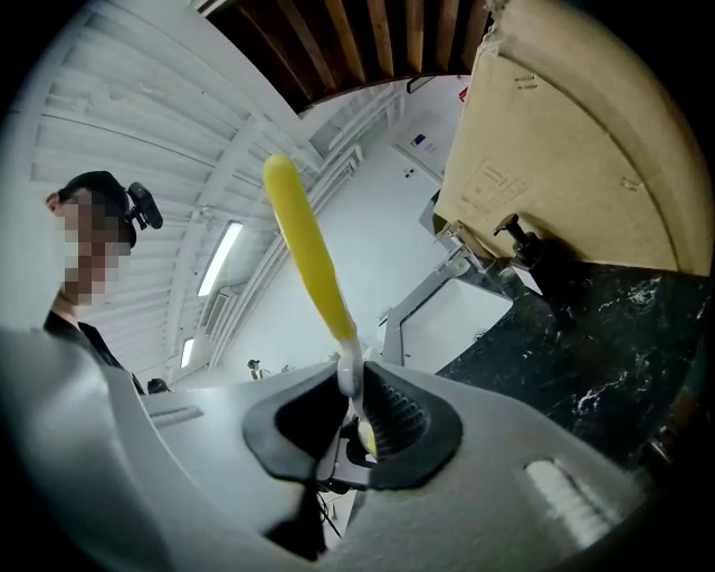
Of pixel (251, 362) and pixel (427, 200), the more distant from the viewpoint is pixel (251, 362).
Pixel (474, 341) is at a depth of 0.3 m.
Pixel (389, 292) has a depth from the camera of 2.6 m.
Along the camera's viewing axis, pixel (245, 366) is 3.5 m out.
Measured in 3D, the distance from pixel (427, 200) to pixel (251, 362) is 4.7 m.
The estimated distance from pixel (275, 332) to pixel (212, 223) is 2.3 m.
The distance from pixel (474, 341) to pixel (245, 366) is 4.9 m.
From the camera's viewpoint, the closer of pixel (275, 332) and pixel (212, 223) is pixel (212, 223).
